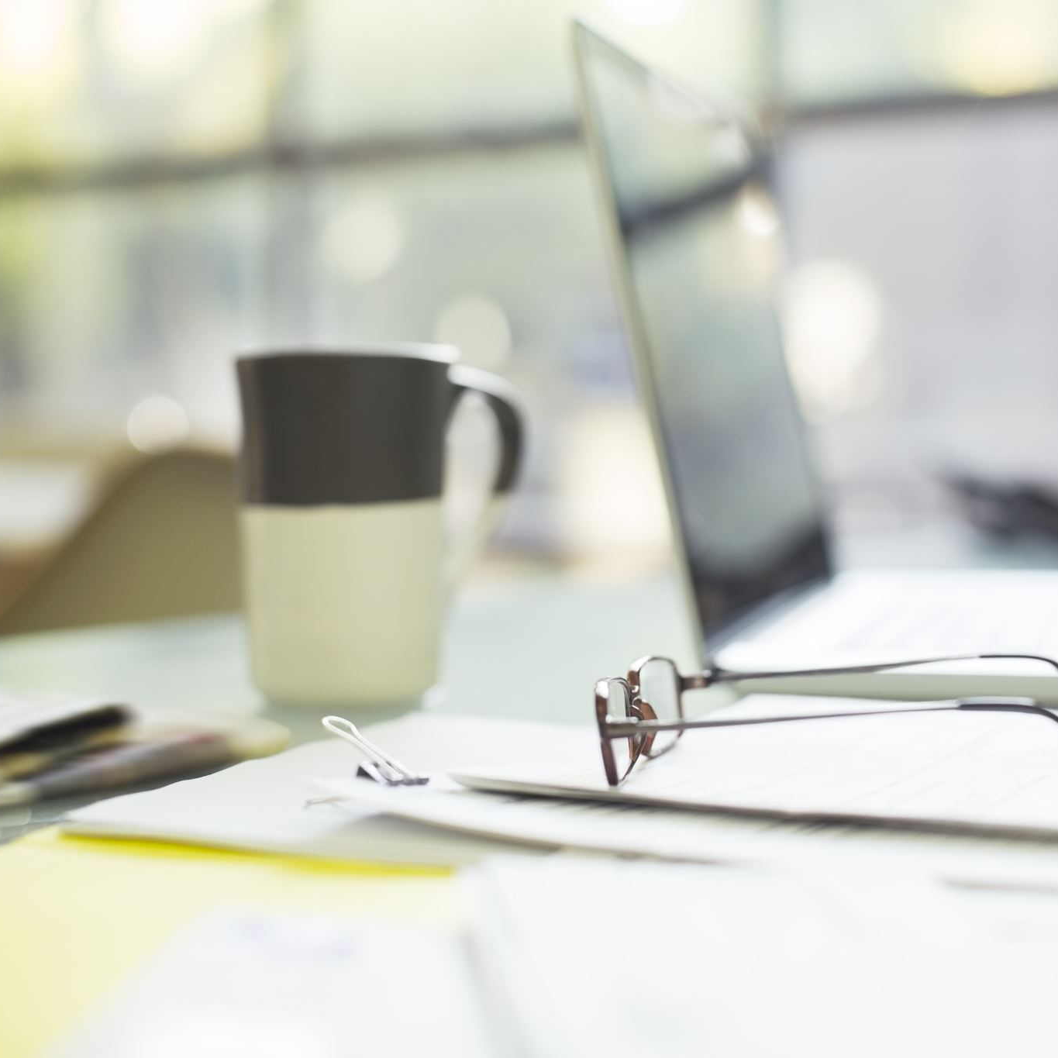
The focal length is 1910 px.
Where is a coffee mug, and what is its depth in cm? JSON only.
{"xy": [354, 516], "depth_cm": 58.7}
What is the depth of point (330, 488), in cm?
58.6
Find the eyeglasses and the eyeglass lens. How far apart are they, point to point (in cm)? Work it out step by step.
Eyeglasses: pixel (661, 711), depth ≈ 50.6 cm
Eyeglass lens: pixel (616, 709), depth ≈ 46.5 cm
Gap in the image plane ≈ 1.2 cm
Depth gap = 50.6 - 46.5 = 4.1 cm
Total distance = √(gap in the image plane² + depth gap²) = √(1.2² + 4.1²) = 4.3 cm
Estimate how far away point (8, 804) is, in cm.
48.3
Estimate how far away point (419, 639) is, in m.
0.608
